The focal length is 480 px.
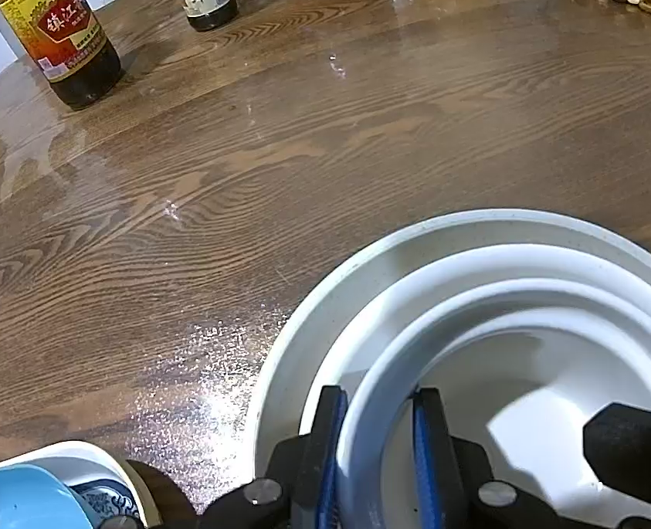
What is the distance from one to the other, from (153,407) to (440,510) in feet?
0.527

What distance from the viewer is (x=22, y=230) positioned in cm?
29.5

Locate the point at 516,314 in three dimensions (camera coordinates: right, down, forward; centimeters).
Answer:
(4.5, 1.2, 10.5)

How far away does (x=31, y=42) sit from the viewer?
0.947 feet

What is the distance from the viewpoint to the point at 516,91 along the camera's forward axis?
0.806ft

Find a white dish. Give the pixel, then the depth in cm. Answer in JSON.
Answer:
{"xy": [538, 264], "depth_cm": 11.2}

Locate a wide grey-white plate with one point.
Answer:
[462,242]

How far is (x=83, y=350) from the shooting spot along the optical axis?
224 millimetres

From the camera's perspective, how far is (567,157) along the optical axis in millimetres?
213

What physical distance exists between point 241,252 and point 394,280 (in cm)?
10.9

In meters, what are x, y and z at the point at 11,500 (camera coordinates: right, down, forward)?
(-0.156, 0.109, 0.170)

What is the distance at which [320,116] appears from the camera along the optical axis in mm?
268

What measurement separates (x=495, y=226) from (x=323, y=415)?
0.077m

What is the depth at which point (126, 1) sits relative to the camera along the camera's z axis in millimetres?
486

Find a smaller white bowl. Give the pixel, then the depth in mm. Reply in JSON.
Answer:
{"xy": [538, 396], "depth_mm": 123}

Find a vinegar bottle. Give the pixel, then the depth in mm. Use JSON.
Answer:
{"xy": [37, 1], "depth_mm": 264}

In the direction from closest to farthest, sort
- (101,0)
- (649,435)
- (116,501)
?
(649,435) → (116,501) → (101,0)

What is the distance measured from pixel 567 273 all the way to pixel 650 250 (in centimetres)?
10.8

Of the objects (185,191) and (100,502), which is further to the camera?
(185,191)

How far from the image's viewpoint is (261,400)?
126 millimetres

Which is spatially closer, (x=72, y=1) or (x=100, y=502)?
(x=100, y=502)
